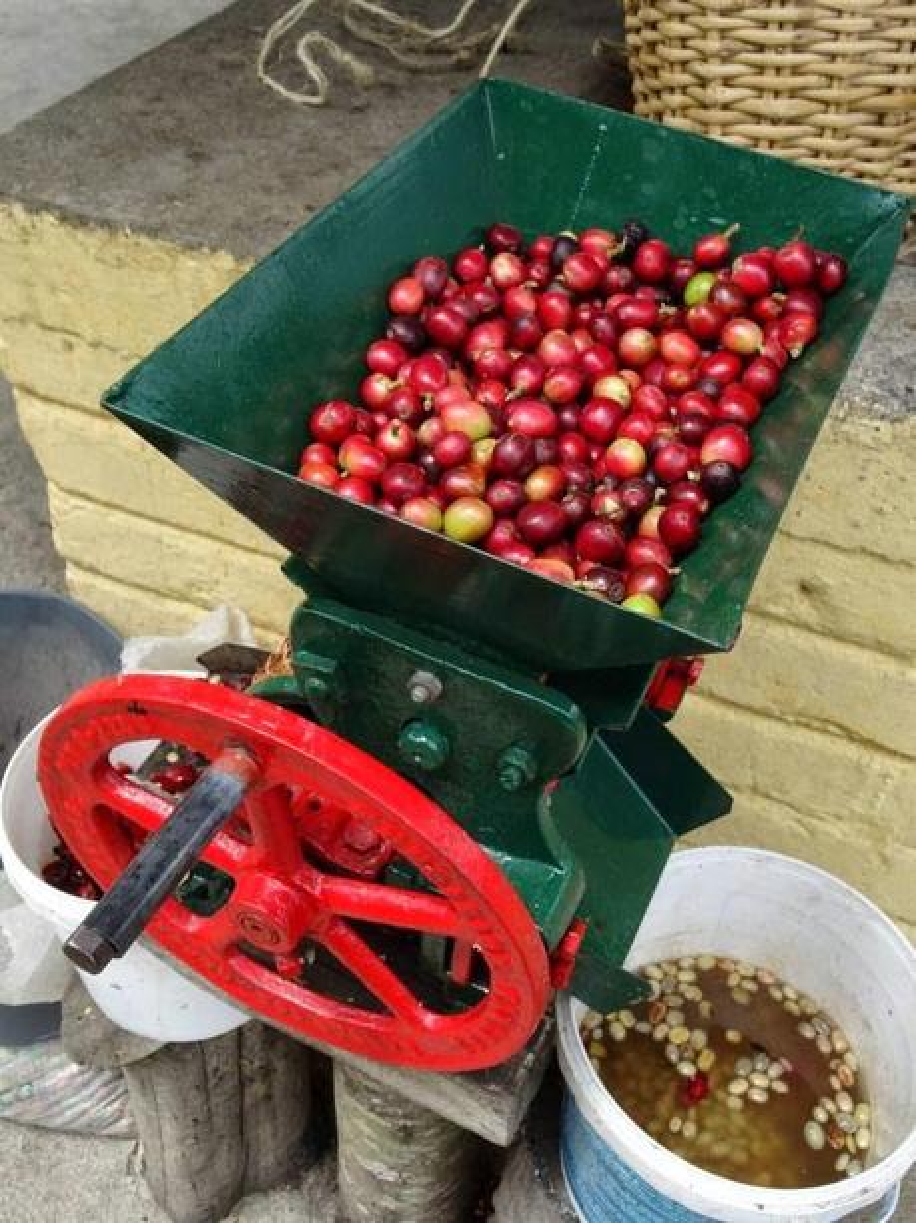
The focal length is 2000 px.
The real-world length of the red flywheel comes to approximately 10.4 inches.
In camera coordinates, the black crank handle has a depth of 32.5 inches.
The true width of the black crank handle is 0.8 inches.
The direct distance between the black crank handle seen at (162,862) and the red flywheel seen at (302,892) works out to 4.2 inches.
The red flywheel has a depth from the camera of 36.0 inches.
